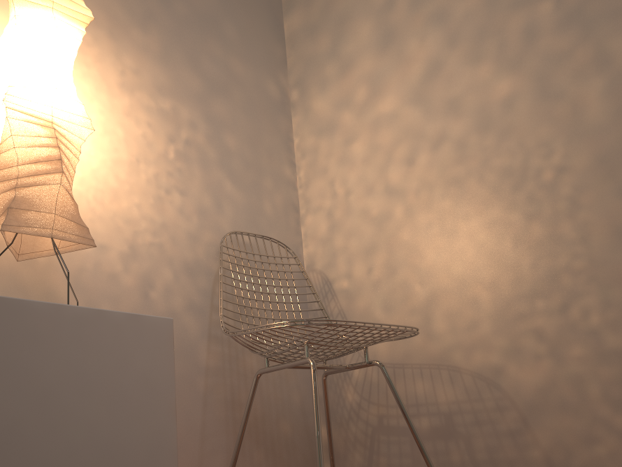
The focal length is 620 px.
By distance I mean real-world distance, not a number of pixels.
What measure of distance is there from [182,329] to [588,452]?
1.23 meters

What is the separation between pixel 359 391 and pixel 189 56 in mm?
1350

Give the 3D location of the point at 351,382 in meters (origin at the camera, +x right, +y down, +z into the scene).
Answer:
(0.15, 0.54, 2.21)

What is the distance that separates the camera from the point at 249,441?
198 centimetres

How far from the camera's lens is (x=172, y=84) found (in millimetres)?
2175

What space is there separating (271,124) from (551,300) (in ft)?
4.27

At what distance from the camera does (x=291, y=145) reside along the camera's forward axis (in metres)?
2.63

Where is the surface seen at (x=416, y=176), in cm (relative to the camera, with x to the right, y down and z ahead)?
(37, -20, 223)

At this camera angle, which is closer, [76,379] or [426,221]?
[76,379]

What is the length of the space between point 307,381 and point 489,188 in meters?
0.95

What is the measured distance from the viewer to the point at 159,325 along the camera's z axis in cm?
127

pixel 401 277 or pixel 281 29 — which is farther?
pixel 281 29

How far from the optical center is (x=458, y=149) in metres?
2.15

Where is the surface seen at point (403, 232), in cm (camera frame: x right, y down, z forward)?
(33, 0, 221)

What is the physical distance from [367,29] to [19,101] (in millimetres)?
1501

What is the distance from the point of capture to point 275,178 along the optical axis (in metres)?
2.48

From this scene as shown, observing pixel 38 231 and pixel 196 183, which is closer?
pixel 38 231

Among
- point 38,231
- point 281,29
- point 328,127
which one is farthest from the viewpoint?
point 281,29

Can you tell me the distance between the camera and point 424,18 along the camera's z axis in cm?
236

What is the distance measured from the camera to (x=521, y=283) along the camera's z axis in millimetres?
1902

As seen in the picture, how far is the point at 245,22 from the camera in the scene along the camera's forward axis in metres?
2.62

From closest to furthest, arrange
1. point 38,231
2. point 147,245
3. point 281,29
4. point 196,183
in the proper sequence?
point 38,231
point 147,245
point 196,183
point 281,29

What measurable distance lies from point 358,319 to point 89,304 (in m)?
0.99
